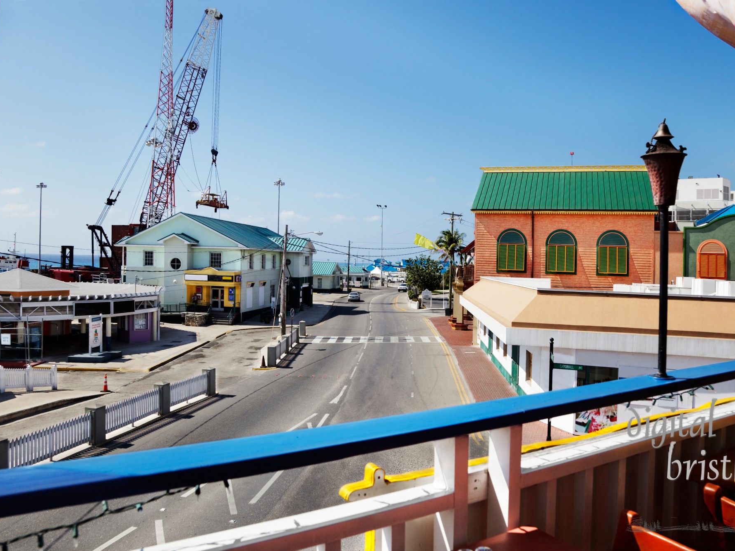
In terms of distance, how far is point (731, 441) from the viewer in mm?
3570

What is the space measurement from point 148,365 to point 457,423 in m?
26.2

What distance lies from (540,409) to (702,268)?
21442 mm

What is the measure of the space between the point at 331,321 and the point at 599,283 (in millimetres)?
25712

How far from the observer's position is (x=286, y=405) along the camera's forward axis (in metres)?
18.0

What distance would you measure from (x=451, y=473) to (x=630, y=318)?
13642 millimetres

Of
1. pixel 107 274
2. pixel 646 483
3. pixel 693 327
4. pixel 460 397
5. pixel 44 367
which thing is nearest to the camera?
pixel 646 483

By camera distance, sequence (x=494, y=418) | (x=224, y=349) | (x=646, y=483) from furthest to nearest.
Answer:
(x=224, y=349) → (x=646, y=483) → (x=494, y=418)

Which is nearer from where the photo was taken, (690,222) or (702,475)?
(702,475)

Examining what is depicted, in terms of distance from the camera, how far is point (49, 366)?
2372cm

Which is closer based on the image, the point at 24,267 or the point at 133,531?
the point at 133,531

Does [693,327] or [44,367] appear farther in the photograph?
[44,367]

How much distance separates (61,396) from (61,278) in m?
31.8

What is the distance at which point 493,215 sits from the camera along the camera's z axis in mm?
25040

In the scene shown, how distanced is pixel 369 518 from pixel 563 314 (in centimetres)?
1393

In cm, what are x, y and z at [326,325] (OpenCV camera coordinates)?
(-355, 435, 4188)

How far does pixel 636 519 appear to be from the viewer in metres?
2.55

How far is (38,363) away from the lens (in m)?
23.9

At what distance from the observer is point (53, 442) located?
12.5m

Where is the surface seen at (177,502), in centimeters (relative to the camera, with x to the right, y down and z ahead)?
(-378, 453, 975)

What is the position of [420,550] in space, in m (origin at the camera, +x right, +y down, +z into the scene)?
(0.24, 1.25, 2.20)

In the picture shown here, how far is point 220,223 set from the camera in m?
46.5

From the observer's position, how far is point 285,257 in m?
30.9
